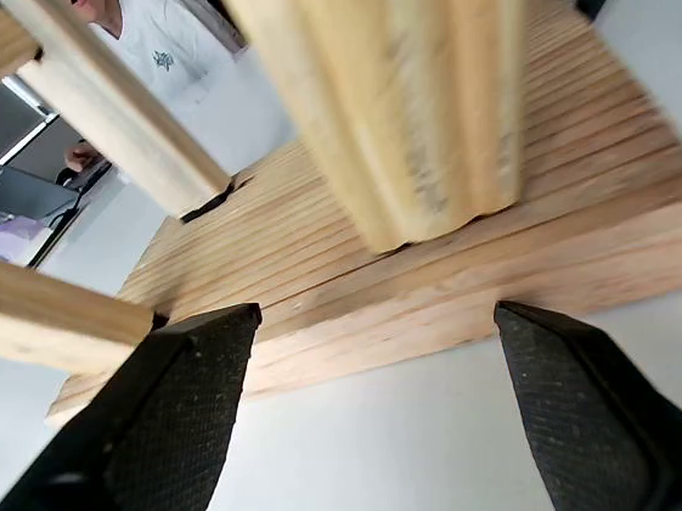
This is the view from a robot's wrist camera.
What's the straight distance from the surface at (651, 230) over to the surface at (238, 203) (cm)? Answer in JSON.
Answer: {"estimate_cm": 19.1}
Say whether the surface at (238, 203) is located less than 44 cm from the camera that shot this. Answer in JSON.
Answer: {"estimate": true}
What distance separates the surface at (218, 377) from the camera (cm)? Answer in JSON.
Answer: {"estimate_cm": 7.7}
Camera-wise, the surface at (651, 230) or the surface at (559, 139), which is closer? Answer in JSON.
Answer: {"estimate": "surface at (651, 230)"}
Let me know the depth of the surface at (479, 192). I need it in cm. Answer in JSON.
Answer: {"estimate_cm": 9.4}
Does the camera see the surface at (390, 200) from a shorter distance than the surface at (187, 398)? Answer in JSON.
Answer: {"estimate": false}
